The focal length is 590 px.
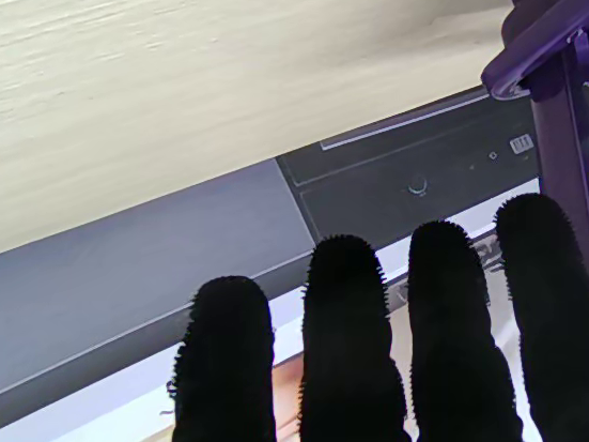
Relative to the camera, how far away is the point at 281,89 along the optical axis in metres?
0.373

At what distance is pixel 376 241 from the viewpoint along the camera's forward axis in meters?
0.554

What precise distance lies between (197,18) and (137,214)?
0.299 meters

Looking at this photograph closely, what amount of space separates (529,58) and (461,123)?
33.2 cm

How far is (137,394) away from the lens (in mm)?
512

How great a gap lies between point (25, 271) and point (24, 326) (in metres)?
0.044

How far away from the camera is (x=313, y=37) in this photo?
31.7cm

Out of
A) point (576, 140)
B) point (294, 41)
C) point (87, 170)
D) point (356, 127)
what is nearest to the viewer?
point (576, 140)

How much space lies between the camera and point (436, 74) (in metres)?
0.454

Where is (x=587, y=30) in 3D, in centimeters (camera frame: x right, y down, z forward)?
(13.1, -8.7, 24.3)

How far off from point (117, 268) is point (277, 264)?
12.8 cm

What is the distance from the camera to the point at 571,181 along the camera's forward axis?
0.814 ft

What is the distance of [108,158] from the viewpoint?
0.387 m

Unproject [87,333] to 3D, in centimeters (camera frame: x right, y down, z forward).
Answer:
(-16.1, 9.2, 53.5)

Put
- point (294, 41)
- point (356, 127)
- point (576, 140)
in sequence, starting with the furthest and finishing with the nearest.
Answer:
point (356, 127)
point (294, 41)
point (576, 140)

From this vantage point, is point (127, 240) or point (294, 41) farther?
point (127, 240)

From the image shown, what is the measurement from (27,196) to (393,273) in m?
0.300

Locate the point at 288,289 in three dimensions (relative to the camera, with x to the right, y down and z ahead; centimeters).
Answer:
(-0.2, 6.0, 52.9)

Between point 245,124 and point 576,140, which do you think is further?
point 245,124

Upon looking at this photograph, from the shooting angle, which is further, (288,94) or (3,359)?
(3,359)

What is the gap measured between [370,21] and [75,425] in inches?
15.26

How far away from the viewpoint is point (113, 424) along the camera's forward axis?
51.1cm

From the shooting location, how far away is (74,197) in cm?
43.1
